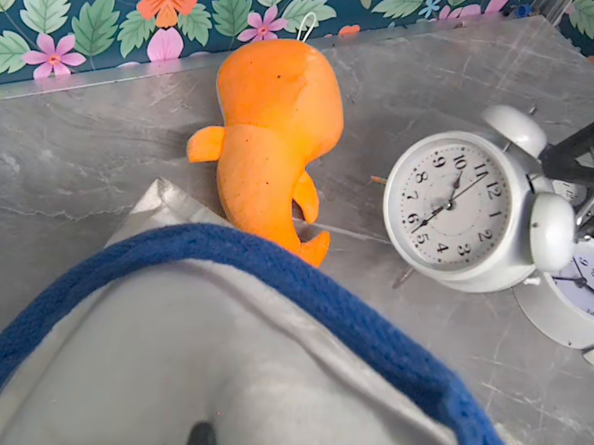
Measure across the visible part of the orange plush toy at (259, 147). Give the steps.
Physical size ≈ 11.8 cm
Edges: (189, 140), (321, 154)
Apparent size = √((321 − 189)² + (154 − 140)²) = 133 px
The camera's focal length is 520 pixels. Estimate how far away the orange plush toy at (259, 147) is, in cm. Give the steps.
Depth = focal length × physical size / apparent size = 520 × 11.8 / 133 = 46.1 cm
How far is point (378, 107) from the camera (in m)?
0.600
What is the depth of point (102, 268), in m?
0.170
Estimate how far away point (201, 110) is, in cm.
55.5
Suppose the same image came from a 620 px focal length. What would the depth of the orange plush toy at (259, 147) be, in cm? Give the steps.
Depth = focal length × physical size / apparent size = 620 × 11.8 / 133 = 55.0 cm
